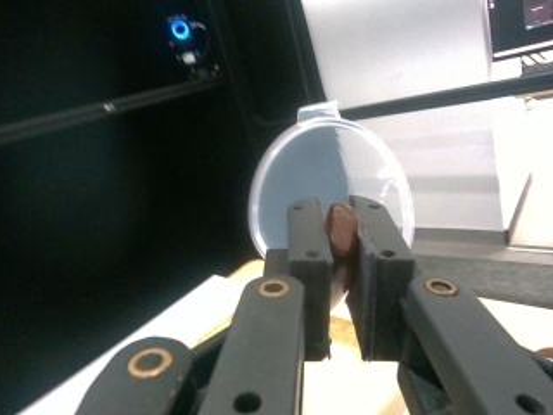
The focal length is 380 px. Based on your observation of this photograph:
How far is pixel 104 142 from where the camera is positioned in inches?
47.13

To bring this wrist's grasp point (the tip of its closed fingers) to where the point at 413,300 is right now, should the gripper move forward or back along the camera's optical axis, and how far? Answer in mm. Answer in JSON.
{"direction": "back", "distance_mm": 43}

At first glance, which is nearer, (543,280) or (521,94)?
(521,94)

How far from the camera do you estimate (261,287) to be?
0.07 m

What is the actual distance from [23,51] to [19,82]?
0.278 feet

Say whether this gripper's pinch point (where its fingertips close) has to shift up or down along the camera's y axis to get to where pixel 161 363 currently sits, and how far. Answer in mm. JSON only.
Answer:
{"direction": "down", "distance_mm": 17}

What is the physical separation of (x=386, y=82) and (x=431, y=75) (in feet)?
0.63

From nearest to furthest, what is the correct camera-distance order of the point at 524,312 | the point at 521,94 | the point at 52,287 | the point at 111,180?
the point at 524,312 < the point at 521,94 < the point at 52,287 < the point at 111,180

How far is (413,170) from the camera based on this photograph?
1780 mm

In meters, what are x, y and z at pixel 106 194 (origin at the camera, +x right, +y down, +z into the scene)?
(-0.531, -0.041, 1.211)

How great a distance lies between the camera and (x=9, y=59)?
1.02 meters

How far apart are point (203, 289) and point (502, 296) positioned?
1220 mm

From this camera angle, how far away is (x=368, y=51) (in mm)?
1605

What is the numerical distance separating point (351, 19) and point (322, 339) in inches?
68.71

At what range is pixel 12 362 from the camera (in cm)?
106.2

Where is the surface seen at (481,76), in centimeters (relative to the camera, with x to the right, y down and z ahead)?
(81.5, -51.9, 143.5)

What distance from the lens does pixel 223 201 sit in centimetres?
154.4

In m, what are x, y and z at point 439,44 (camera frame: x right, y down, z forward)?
(0.654, -0.654, 1.455)

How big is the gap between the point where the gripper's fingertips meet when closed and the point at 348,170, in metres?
0.19

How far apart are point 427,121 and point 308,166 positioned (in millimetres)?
1511

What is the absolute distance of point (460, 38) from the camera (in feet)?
4.63

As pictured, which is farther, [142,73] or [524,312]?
[142,73]

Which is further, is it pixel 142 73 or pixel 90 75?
pixel 142 73

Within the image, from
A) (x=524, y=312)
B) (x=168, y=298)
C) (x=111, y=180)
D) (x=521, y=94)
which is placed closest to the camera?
(x=524, y=312)

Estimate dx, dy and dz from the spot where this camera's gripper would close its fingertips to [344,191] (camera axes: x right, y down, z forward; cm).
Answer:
(3.9, -1.9, 18.5)

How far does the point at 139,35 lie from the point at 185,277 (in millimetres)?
859

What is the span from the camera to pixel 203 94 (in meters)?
1.46
